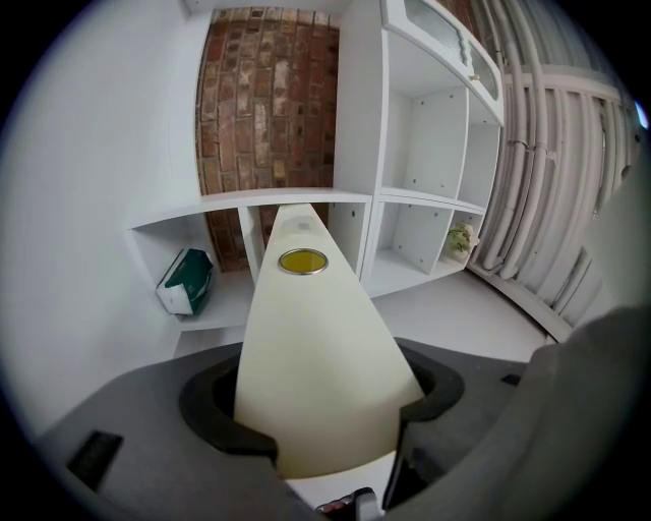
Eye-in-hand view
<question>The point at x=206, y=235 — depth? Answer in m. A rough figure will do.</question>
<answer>0.45</answer>
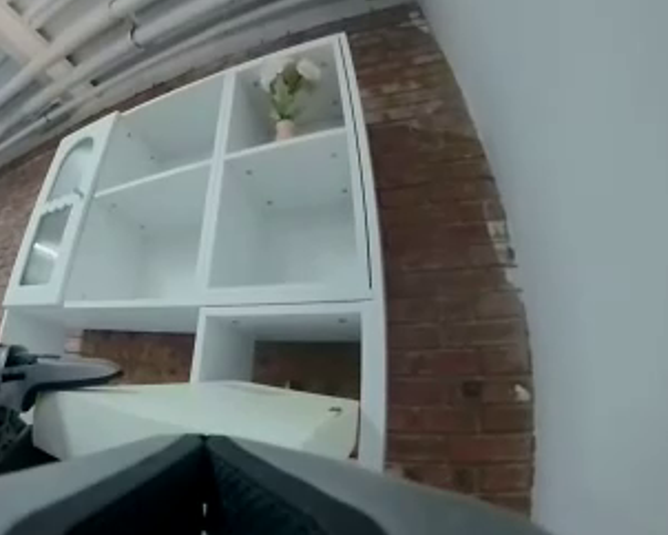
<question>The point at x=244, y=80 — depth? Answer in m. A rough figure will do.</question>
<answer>0.86</answer>
